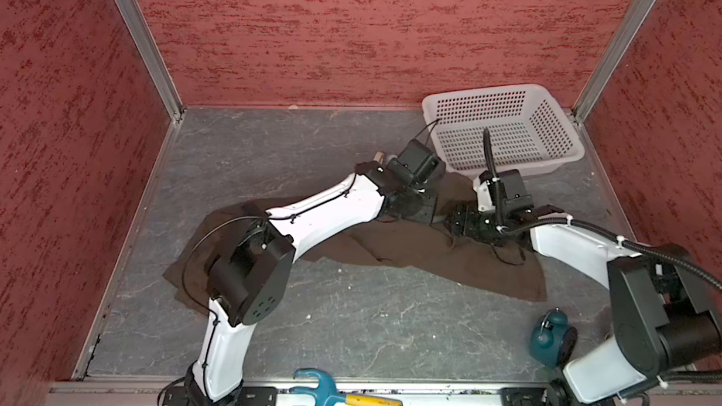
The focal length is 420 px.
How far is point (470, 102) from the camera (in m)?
1.155
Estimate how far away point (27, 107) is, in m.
0.715
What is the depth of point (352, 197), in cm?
60.5
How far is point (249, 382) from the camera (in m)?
0.821
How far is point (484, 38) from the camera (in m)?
1.077
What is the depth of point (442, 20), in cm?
103.6
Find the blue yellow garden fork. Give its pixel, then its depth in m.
(325, 389), 0.765 m
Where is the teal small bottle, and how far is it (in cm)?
(546, 341), 75.9 cm
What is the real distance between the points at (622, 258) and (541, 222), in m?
0.166
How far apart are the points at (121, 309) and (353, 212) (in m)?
0.595
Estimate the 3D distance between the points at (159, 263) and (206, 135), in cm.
37.7
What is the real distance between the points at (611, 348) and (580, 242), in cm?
13.8
